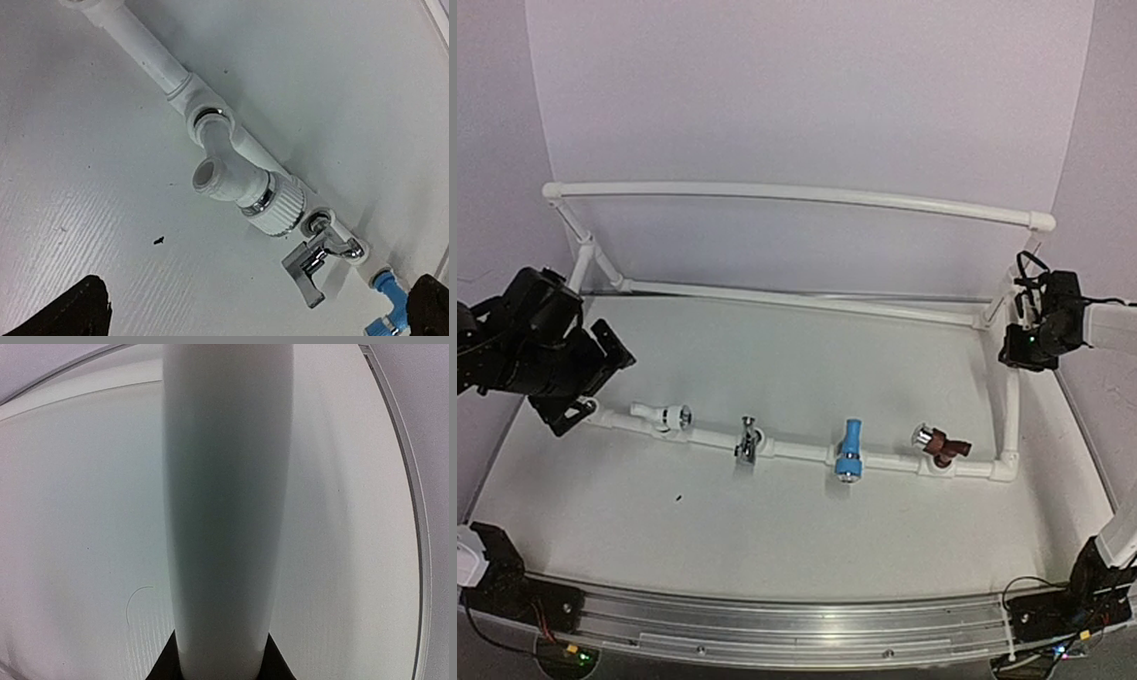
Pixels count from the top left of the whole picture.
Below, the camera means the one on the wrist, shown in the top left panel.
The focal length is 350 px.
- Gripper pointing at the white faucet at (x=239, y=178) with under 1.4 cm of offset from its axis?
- nope
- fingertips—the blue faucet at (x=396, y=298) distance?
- around 34.3 cm
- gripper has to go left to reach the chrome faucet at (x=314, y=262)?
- nope
